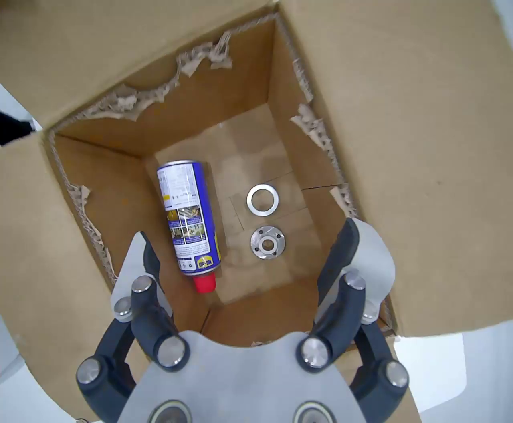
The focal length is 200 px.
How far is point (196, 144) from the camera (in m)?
0.31
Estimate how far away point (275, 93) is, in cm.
23.9
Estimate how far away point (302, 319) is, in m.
0.23
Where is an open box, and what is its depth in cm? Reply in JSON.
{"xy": [400, 139], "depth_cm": 13.4}
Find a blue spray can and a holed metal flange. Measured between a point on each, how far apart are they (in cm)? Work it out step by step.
Blue spray can: pixel (187, 216), depth ~ 26.1 cm
Holed metal flange: pixel (268, 242), depth ~ 32.2 cm
Offset in the image plane ~ 12.1 cm
Depth offset = 32.2 - 26.1 = 6.1 cm
Distance = sqrt(offset in the image plane**2 + depth offset**2) = sqrt(12.1**2 + 6.1**2) = 13.6 cm
